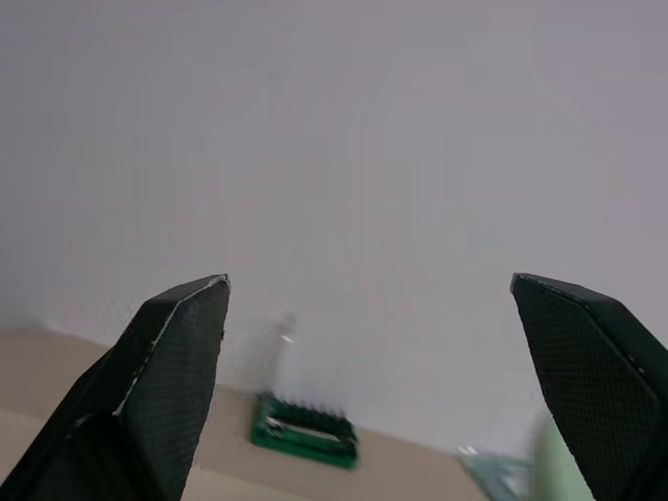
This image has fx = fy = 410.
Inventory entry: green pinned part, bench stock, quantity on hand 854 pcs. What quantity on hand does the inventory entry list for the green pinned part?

The entry lists 854 pcs on hand.

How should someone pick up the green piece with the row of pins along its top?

Gently, by its edges, avoiding the pins.

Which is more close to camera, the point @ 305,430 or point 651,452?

point 651,452

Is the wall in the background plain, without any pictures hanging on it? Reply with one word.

Yes

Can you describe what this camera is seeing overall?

Two dark gripper fingers with textured inner pads frame the view from the left and right. Between them, a green item with a row of pins or teeth along its top rests on a tan surface in front of a plain pale wall. A few blurry objects, including something pale green, sit toward the lower right.

